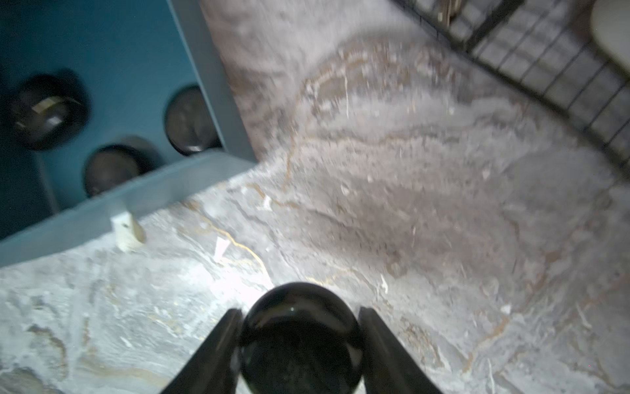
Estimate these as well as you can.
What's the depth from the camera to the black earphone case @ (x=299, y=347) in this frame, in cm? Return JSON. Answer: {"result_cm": 7.7}
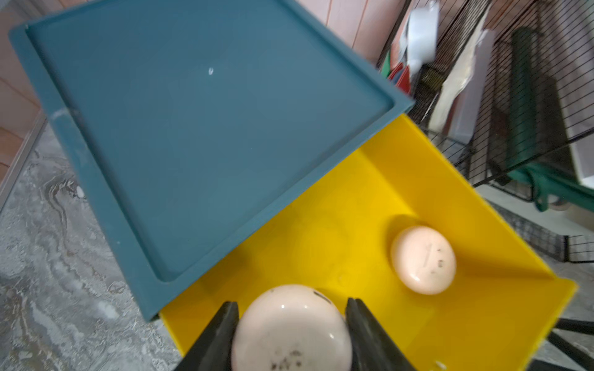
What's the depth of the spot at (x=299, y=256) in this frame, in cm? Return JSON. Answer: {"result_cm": 16.7}
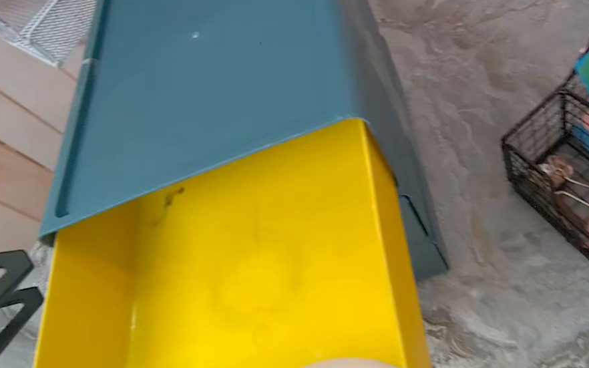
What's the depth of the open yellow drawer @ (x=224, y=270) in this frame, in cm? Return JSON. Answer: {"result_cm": 28.1}
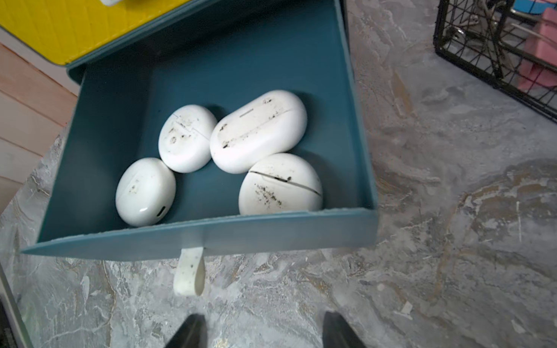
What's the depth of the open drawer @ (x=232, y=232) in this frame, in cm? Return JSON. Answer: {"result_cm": 10.6}
